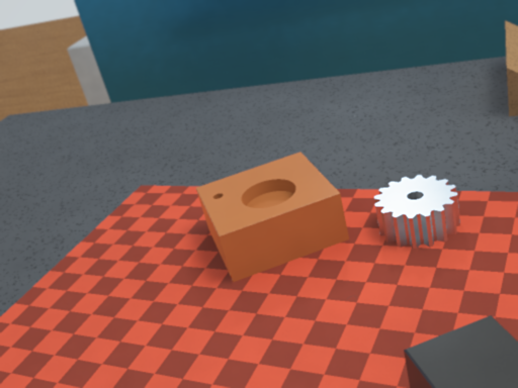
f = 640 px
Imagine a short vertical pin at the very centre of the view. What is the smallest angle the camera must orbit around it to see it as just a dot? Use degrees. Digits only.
62
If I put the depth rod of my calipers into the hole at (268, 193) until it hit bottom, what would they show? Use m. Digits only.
0.009
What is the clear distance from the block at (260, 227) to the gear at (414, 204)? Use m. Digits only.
0.019
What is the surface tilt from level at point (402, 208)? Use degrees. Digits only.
0
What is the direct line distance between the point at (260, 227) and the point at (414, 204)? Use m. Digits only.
0.089
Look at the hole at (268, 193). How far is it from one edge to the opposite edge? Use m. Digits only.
0.034
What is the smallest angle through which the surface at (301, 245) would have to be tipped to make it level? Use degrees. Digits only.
90
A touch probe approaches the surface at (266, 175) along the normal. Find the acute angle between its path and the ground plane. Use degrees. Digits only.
89
